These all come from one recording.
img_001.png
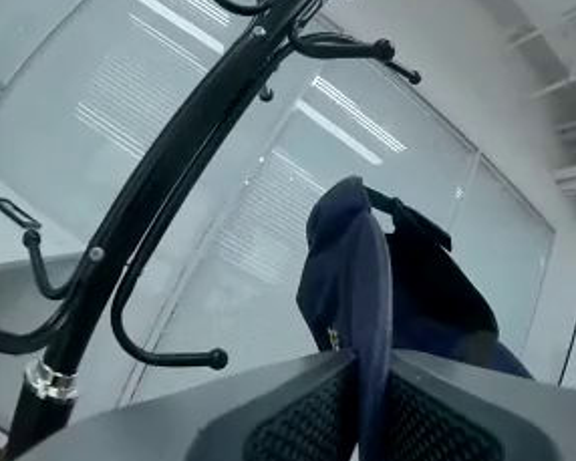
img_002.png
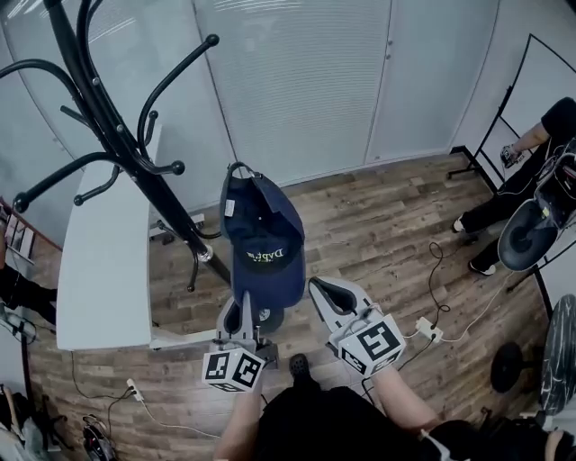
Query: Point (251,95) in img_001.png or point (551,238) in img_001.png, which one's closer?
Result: Point (251,95) in img_001.png
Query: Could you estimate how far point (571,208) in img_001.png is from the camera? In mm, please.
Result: Approx. 1906 mm
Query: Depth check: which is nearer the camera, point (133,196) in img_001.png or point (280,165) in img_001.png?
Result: Point (133,196) in img_001.png
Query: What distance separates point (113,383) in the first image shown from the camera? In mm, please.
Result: Approx. 1145 mm
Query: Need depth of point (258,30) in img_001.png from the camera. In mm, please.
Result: Approx. 252 mm
